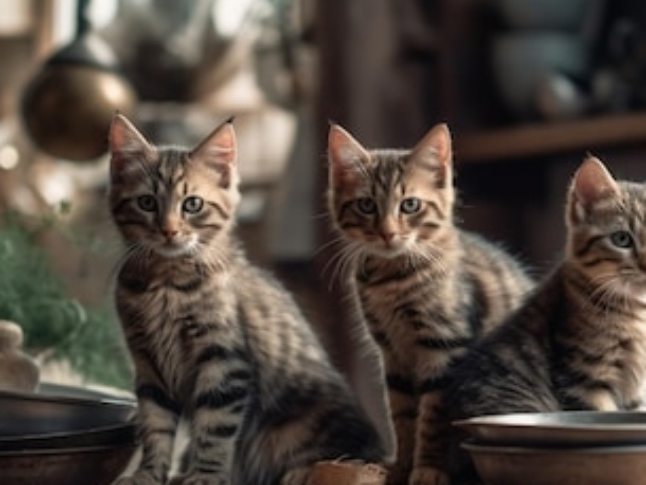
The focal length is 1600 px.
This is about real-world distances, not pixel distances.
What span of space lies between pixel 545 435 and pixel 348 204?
1.75 ft

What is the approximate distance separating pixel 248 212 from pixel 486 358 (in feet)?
8.52

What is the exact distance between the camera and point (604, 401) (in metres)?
2.17

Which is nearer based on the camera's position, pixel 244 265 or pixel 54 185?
pixel 244 265

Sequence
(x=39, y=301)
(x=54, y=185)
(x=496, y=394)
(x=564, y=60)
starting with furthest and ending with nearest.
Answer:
1. (x=54, y=185)
2. (x=564, y=60)
3. (x=39, y=301)
4. (x=496, y=394)

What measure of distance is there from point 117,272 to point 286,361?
281 millimetres

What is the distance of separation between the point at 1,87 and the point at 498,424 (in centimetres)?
386

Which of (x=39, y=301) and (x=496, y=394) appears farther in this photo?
(x=39, y=301)

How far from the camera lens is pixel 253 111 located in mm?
4909

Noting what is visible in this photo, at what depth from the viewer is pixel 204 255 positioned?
231 cm

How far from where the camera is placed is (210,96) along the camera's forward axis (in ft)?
16.5

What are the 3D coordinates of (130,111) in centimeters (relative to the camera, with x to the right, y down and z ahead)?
(-51, -35, 428)

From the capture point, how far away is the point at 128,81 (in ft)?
14.9

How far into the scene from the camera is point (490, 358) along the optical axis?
86.1 inches

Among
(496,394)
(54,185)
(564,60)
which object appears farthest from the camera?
(54,185)

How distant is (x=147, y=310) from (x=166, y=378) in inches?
4.1

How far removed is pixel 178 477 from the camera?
7.51 feet

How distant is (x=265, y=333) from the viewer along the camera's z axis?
7.69 feet

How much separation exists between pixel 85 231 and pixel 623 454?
6.91ft

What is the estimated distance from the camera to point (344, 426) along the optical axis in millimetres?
2349

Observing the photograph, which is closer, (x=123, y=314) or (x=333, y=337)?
(x=123, y=314)

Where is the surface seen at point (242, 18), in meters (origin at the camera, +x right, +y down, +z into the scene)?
(-0.25, -0.69, 4.95)

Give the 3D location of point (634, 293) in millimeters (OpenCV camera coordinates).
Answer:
(428, 70, 2171)
